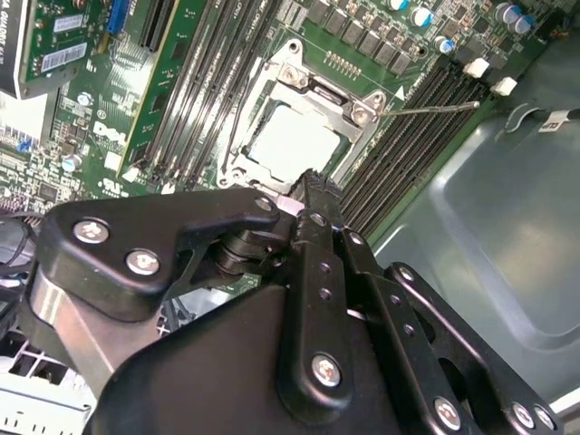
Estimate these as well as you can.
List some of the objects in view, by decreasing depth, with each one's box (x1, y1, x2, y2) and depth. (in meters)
1. cylindrical capacitor: [62, 154, 82, 173], 0.222 m
2. black memory slot: [342, 63, 489, 236], 0.222 m
3. blue connector: [16, 139, 32, 152], 0.222 m
4. black memory slot: [145, 2, 215, 161], 0.219 m
5. black memory slot: [188, 0, 282, 188], 0.190 m
6. white connector: [491, 77, 517, 97], 0.185 m
7. cylindrical capacitor: [434, 36, 454, 54], 0.184 m
8. white connector: [463, 58, 489, 79], 0.181 m
9. cylindrical capacitor: [508, 14, 534, 34], 0.178 m
10. cylindrical capacitor: [411, 7, 432, 27], 0.176 m
11. green expansion card: [0, 0, 575, 236], 0.174 m
12. green RAM module: [120, 0, 206, 175], 0.166 m

